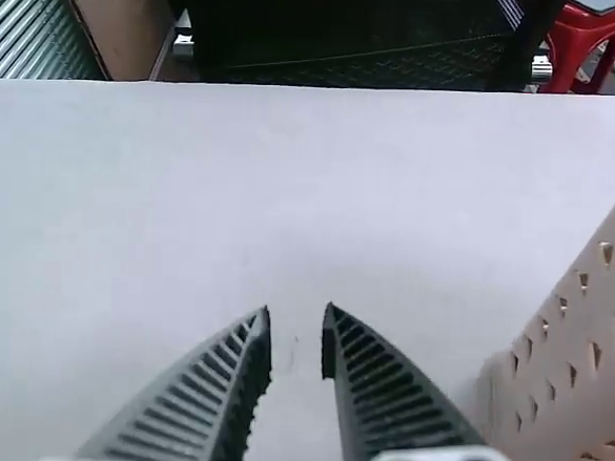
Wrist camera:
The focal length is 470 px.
Input: Depth of the basket at <570, 374> from the viewer? No need to be exact. Reply in plain English.
Output: The z-distance from the camera to the basket at <570, 374> is 16cm.
Input: What is the true 3D distance from the basket at <570, 374> to the red stool at <591, 38>? No need to be exact. Reply in plain English.
Output: The estimated distance from the red stool at <591, 38> to the basket at <570, 374> is 128cm.
Input: camera distance: the spot at pixel <412, 264> less than the spot at pixel <85, 74>?
Output: Yes
Input: Now determine: the spot at pixel <353, 239> or the red stool at <591, 38>, which is farther from the camera? Reply in plain English.
Output: Checking the spot at pixel <353, 239> against the red stool at <591, 38>, the farther from the camera turns out to be the red stool at <591, 38>.
Input: Is the spot at pixel <570, 221> farther from the camera than the spot at pixel <408, 349>, or is it the other way around? Reply in plain English.
Output: Of the spot at pixel <570, 221> and the spot at pixel <408, 349>, the one with the larger depth is the spot at pixel <570, 221>.
Input: Give the depth of the spot at pixel <576, 224> relative to the camera. No need to be exact. Reply in plain English.
Output: Seen from the camera, the spot at pixel <576, 224> lies at a depth of 31cm.
